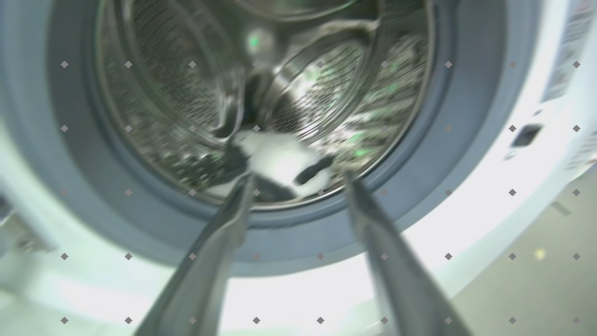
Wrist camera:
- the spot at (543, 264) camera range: 67.2 centimetres.
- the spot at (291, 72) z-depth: 51.8 centimetres.
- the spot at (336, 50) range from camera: 50.3 centimetres.
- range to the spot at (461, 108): 20.6 centimetres.
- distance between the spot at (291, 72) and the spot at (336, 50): 10.9 centimetres.
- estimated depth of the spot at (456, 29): 18.5 centimetres.
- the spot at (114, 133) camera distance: 18.7 centimetres.
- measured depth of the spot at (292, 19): 46.4 centimetres.
